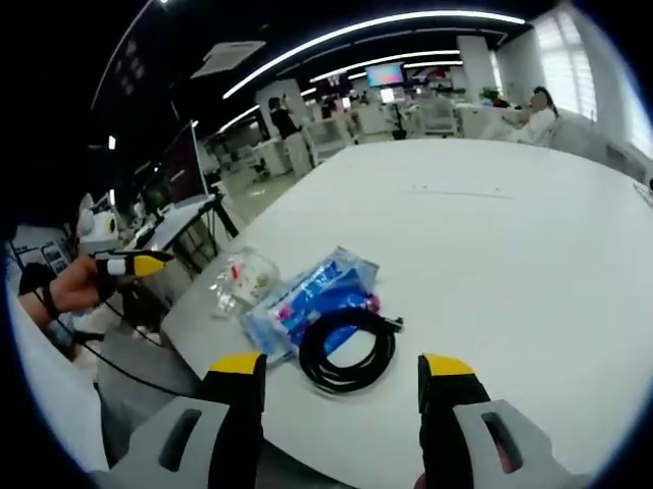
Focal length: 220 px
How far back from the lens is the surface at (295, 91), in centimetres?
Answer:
398.9 centimetres
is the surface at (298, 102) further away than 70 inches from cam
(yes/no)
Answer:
yes
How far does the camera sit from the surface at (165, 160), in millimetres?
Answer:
579 millimetres
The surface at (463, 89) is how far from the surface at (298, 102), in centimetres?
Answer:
405.0 centimetres
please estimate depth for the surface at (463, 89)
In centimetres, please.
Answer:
336.3 centimetres
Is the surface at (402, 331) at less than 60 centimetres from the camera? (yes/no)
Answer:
yes
